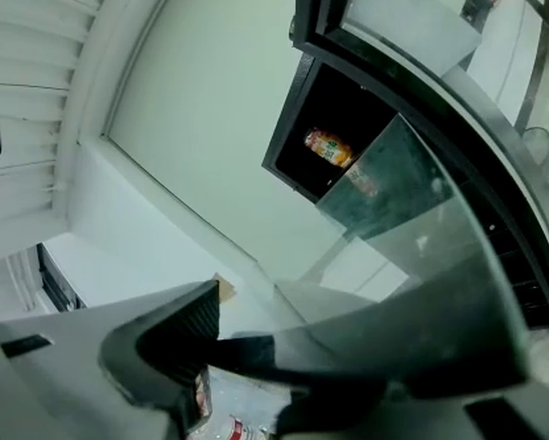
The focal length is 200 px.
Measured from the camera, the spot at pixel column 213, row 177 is 122 centimeters away.
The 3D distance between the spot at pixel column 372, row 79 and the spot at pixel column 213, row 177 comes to 119 centimeters.
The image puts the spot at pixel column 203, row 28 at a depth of 87 centimeters.
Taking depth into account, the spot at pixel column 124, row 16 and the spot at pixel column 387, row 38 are 182 centimeters apart.
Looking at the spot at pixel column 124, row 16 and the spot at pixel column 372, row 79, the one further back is the spot at pixel column 124, row 16.
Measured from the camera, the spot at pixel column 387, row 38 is 12 centimeters away.
